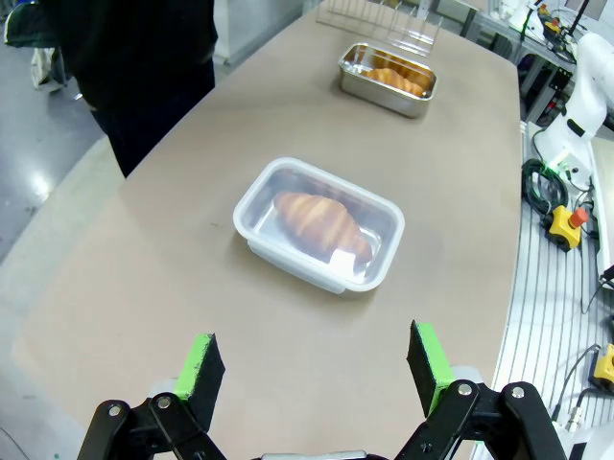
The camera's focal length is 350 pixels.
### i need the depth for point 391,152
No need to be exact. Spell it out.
Fifty-seven centimetres.

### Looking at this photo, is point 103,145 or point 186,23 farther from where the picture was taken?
Point 103,145.

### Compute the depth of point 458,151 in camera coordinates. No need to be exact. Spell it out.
Sixty centimetres.

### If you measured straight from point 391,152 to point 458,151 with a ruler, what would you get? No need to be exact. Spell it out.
Fourteen centimetres.

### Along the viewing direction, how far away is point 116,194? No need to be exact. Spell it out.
Forty-six centimetres.

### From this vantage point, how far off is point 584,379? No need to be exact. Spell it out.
Fifty-three centimetres.

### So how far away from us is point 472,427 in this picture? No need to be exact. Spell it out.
Nine centimetres.

